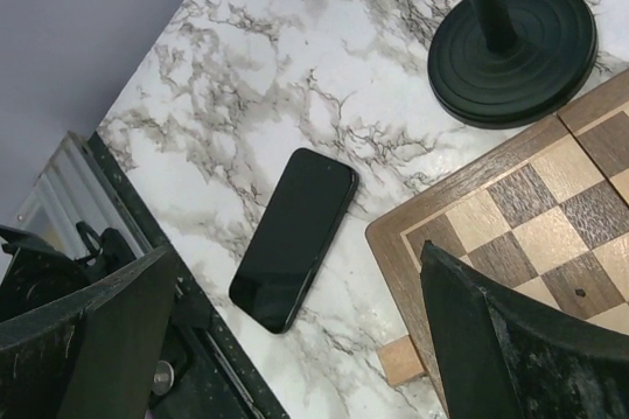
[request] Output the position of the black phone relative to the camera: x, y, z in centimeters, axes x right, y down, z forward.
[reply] (0.1, -0.7, 37.6)
